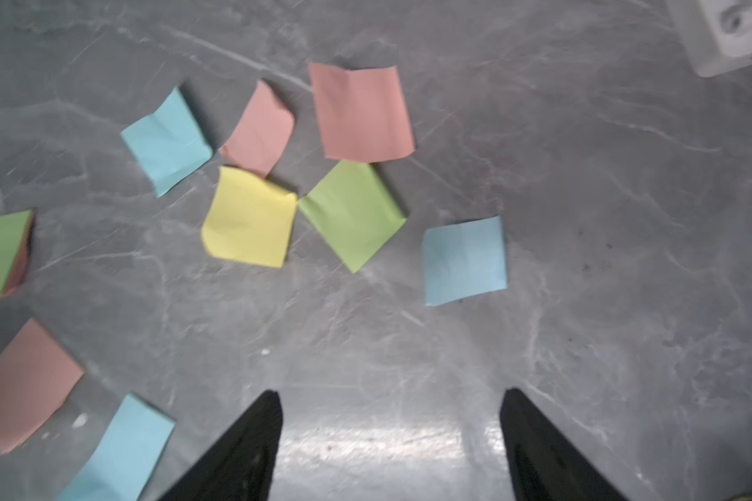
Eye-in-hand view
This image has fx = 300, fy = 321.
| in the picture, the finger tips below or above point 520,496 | Above. |
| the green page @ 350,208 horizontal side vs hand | Left. |
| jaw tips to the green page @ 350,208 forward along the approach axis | 16.6 cm. |
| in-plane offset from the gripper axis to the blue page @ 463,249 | Right by 6.2 cm, then down by 2.3 cm. |
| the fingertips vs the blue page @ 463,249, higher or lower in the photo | Lower. |
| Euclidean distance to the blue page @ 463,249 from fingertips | 15.5 cm. |
